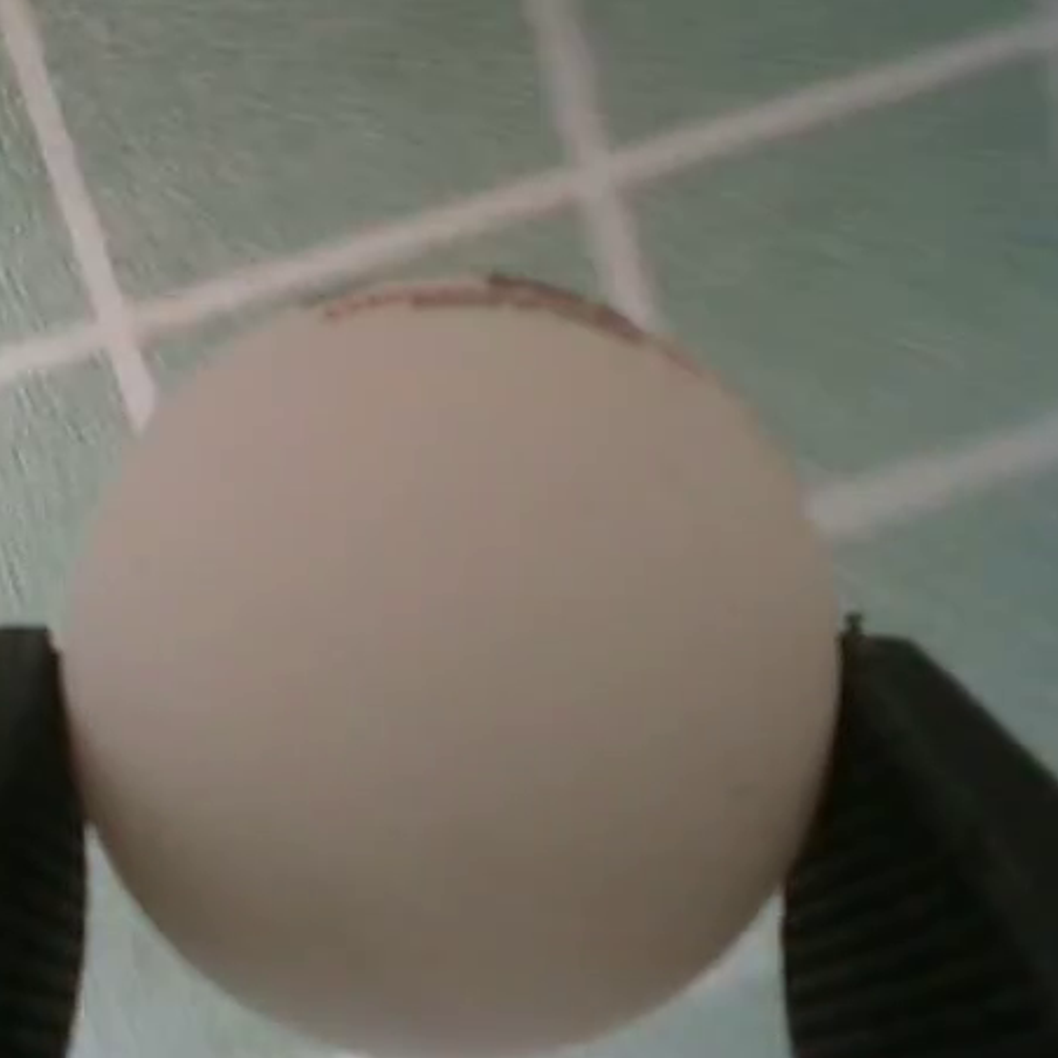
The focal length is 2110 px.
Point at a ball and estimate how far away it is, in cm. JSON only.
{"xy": [555, 808], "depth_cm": 10.1}
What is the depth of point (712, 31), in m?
0.203
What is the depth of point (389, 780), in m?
0.101
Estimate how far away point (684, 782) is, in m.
0.102
